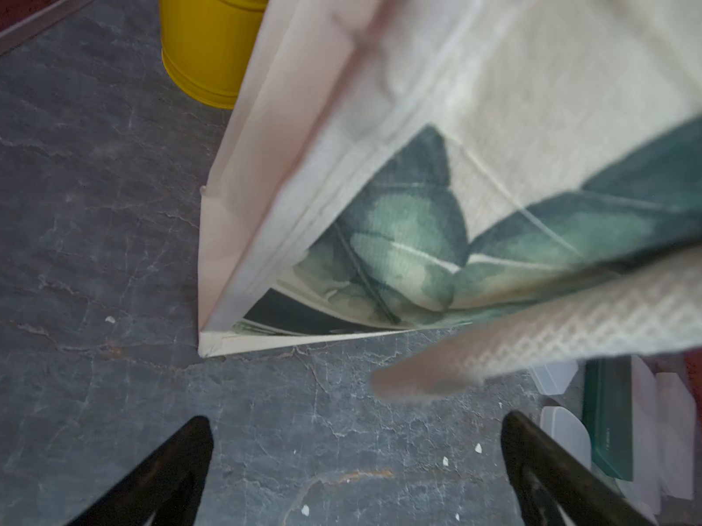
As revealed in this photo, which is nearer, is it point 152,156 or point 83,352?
point 83,352

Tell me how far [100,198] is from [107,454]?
0.164 meters

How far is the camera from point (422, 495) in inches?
10.58

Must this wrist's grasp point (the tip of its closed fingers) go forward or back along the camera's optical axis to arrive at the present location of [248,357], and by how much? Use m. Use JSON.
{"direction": "forward", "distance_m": 0.141}

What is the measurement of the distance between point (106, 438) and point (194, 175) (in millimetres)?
190

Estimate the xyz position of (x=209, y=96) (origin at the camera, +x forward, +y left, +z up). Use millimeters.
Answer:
(281, 133, 147)

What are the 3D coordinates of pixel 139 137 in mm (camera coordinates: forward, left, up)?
(250, 176, 98)

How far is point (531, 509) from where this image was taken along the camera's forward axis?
81 mm

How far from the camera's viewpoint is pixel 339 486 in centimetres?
23.9

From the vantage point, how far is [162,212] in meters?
0.241

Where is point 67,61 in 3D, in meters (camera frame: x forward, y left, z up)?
(0.243, 0.229, 0.153)

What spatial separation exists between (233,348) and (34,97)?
9.04 inches

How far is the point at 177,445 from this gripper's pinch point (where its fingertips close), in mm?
51

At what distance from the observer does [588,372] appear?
0.439 metres

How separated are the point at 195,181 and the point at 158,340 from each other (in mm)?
127

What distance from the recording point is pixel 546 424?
36.1 centimetres

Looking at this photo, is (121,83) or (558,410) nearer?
(121,83)

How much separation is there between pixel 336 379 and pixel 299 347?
4.4 cm

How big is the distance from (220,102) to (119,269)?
17.1 centimetres

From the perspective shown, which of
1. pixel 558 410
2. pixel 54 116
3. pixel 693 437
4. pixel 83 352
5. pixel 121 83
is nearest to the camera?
pixel 83 352

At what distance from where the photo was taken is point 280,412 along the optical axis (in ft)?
0.772

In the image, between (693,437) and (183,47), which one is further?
(693,437)

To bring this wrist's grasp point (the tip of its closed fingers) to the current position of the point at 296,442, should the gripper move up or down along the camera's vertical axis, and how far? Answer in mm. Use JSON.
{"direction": "down", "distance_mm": 82}

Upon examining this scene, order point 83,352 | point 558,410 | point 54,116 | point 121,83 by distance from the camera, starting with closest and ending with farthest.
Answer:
1. point 83,352
2. point 54,116
3. point 121,83
4. point 558,410

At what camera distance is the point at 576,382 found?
0.426 meters

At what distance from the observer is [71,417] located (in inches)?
7.17

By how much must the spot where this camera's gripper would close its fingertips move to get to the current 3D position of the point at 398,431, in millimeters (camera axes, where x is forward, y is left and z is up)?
(181, -42, -98)
